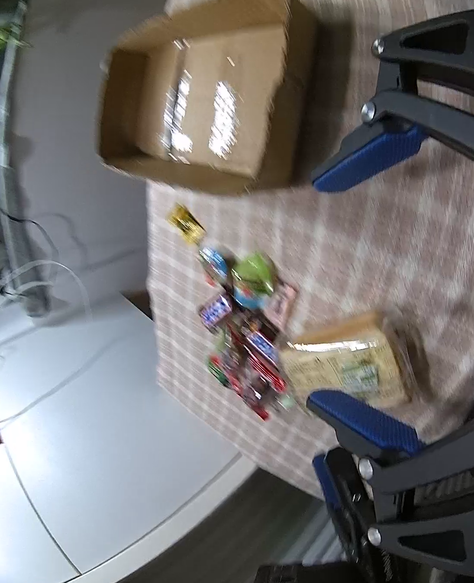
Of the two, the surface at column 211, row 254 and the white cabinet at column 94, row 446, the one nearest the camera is the surface at column 211, row 254.
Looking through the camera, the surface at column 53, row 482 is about 289 mm away.
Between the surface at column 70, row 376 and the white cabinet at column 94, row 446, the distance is 196 mm.
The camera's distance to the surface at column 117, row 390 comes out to 504 mm.
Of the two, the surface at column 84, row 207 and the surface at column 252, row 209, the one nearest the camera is the surface at column 252, row 209.
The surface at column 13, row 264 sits 496 mm from the camera.
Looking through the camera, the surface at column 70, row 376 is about 505 mm away.
